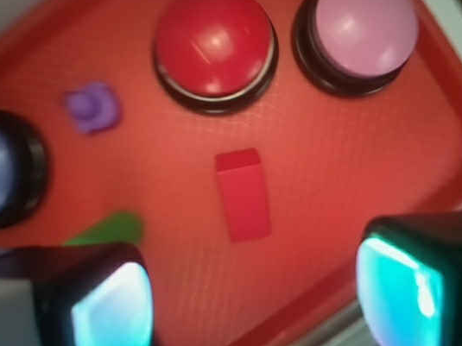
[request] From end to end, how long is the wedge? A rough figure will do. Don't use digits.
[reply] Six centimetres.
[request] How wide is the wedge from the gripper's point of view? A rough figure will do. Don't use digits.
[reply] Three centimetres.
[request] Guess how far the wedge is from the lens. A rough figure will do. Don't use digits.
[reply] Nineteen centimetres.
